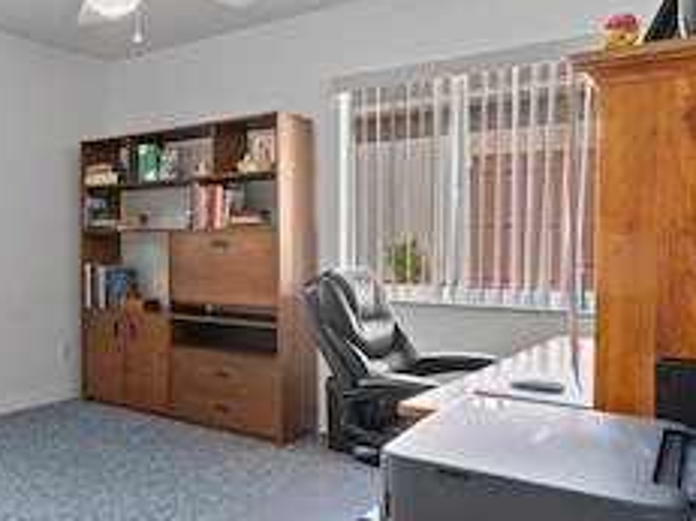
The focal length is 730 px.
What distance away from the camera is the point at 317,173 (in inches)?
185

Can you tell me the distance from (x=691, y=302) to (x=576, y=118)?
8.80ft

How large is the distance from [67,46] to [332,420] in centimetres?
312

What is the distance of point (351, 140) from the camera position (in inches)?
183

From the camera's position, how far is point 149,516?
2.97 meters

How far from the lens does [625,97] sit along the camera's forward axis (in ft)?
5.04

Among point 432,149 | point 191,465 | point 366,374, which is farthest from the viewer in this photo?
point 432,149

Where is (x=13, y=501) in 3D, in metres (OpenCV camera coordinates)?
(-1.48, 1.08, 2.97)

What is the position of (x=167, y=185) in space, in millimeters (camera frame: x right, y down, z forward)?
(-1283, -531, 4998)

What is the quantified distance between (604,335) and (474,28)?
2997 millimetres

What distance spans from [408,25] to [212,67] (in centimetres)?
136

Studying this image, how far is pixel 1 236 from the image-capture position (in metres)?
4.48

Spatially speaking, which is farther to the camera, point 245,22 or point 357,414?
point 245,22

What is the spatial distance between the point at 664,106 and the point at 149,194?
4184 mm

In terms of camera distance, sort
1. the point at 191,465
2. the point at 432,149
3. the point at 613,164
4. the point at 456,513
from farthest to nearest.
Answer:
the point at 432,149, the point at 191,465, the point at 613,164, the point at 456,513

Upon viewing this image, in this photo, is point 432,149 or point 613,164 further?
point 432,149

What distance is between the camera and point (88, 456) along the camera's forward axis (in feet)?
12.2

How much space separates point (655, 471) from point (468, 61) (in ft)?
11.2

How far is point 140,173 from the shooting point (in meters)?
4.96

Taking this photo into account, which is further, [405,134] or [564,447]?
[405,134]

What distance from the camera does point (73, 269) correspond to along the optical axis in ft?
16.7

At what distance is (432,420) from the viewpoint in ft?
4.04

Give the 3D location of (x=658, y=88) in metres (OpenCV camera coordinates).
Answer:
(0.50, -0.30, 1.51)
